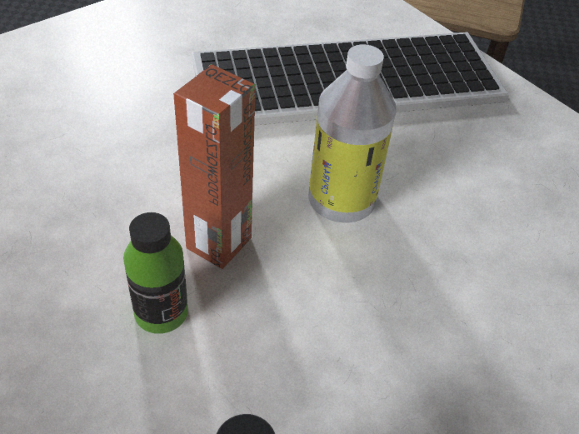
(1) whats closer to the camera the box at pixel x=216, y=162 or the point at x=301, y=88
Solution: It looks like the box at pixel x=216, y=162 is nearer.
(2) hey which is further back, the bottle at pixel x=351, y=139 or the keyboard at pixel x=404, y=72
Solution: The keyboard.
(3) Where along the depth axis is the point at x=182, y=170, counting from the camera?
Solution: Close to 0.574 meters.
(4) Find the depth of the point at x=336, y=115.
Solution: Estimated at 0.599 meters.
(5) Say how far the bottle at pixel x=351, y=139 is from the box at pixel x=216, y=162.
Solution: It comes to 0.131 meters.
(6) Work out how far the point at x=316, y=106 is from the camera's viewpoint.
Solution: It's roughly 0.781 meters from the lens.
(7) What distance is the point at x=521, y=193 from the camera at?
Solution: That's 0.728 meters.
